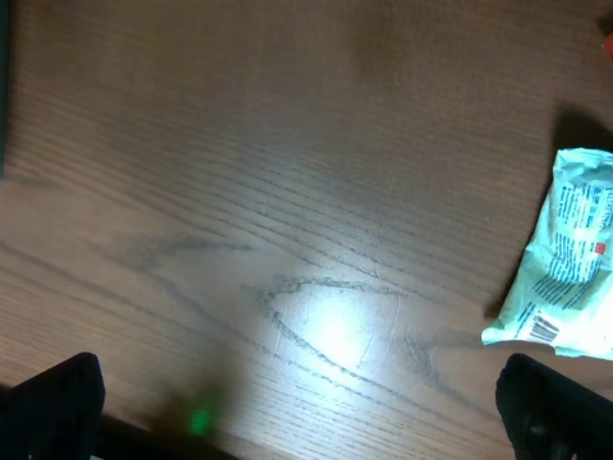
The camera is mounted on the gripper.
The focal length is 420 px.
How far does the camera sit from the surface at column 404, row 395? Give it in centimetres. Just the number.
30

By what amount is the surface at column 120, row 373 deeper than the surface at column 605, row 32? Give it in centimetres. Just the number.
12

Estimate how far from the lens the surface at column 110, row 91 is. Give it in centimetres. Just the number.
27

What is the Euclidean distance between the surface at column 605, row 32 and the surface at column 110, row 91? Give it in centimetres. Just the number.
29

